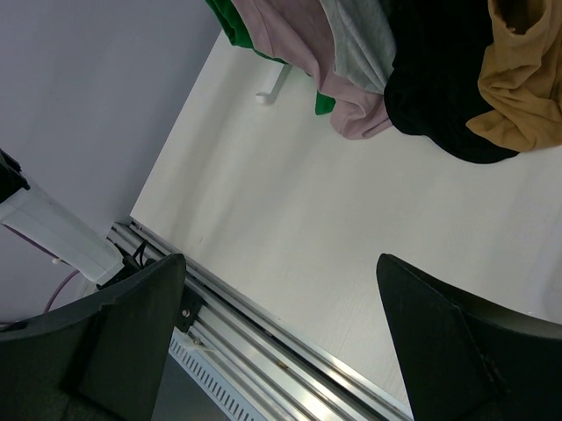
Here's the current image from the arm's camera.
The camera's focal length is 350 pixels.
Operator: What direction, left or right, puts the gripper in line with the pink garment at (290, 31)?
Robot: With the gripper as reference, the pink garment at (290, 31) sits to the right.
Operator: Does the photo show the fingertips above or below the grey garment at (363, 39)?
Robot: The fingertips appear below the grey garment at (363, 39) in the photo.
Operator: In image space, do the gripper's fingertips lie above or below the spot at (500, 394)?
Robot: The gripper's fingertips appear above the spot at (500, 394) in the camera image.
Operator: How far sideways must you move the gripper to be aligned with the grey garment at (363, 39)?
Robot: Laterally, the grey garment at (363, 39) lies away from the gripper tips by 10 centimeters to the right.
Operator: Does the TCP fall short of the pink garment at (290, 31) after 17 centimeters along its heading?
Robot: yes
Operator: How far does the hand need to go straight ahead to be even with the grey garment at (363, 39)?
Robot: The fingertips would draw even with the grey garment at (363, 39) after a forward move of 34 centimeters.
